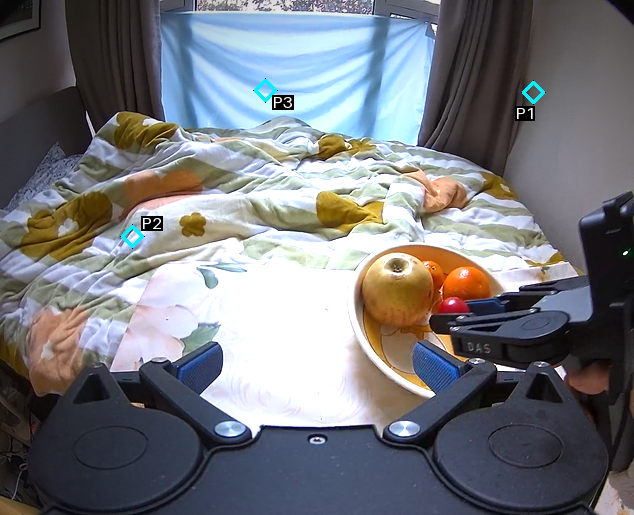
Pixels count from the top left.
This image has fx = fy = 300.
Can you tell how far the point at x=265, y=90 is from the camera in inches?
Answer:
Approximately 46.4 inches.
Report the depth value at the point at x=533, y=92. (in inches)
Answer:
Approximately 32.0 inches.
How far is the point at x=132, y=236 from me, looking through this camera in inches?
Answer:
Approximately 23.8 inches.
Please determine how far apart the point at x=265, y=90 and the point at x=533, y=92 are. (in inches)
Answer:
Approximately 48.2 inches.
